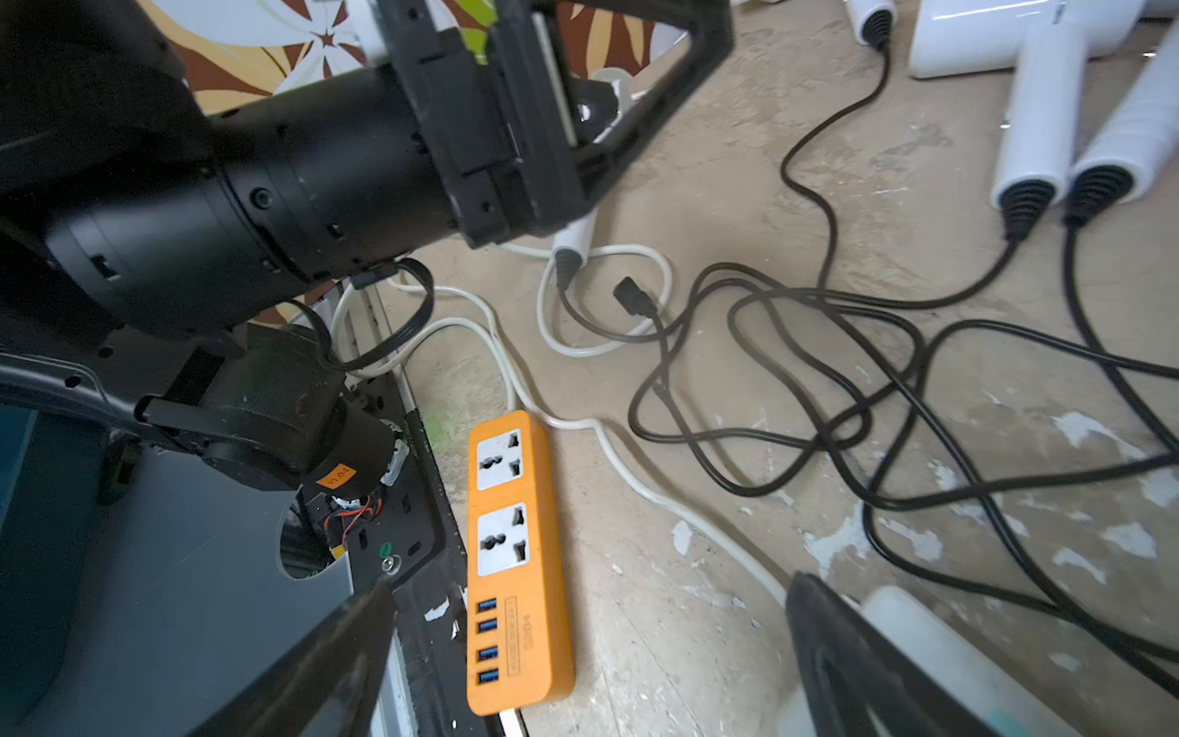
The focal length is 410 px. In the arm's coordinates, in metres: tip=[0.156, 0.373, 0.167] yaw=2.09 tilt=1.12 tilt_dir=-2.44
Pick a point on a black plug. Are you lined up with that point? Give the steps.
Black plug: at (632, 298)
Going straight down, the gripper lands at: (694, 650)
Error right in the picture ≈ -0.012 m
Error up in the picture ≈ 0.220 m
Picture right, in the arm's axes = (cos(yaw), sin(yaw)) = (cos(2.09), sin(2.09)) = (-0.496, 0.868)
Picture up, in the arm's axes = (-sin(yaw), cos(yaw)) = (-0.868, -0.496)
Move = error right * picture right + error up * picture up = -0.012 * (-0.496, 0.868) + 0.220 * (-0.868, -0.496) = (-0.185, -0.120) m
New position = tip + move = (0.156, 0.373) + (-0.185, -0.120) = (-0.029, 0.253) m
Length of the move = sqrt((-0.185)^2 + (-0.120)^2) = 0.221 m
Lined up (within 0.02 m)? 0.221 >= 0.02, so no
